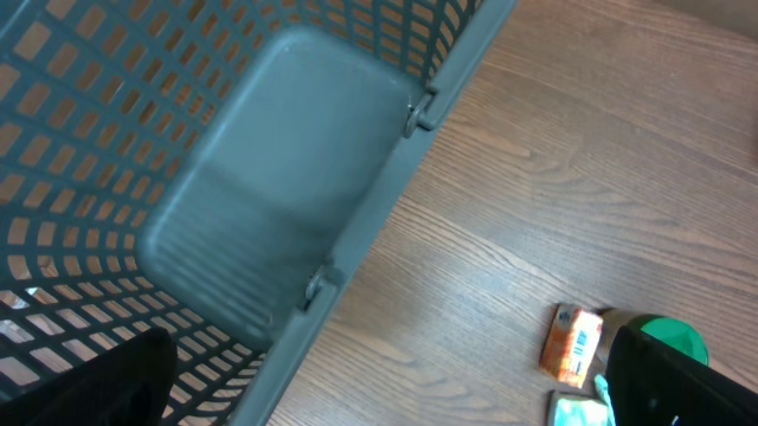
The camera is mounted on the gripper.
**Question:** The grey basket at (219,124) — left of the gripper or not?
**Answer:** yes

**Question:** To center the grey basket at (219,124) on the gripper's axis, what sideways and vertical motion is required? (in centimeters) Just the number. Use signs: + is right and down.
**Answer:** -19.5, 3.5

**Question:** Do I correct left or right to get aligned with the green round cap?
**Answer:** right

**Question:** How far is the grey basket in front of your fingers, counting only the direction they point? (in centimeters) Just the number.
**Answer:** 39.3

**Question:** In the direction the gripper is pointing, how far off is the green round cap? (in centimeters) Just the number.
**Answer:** 19.7

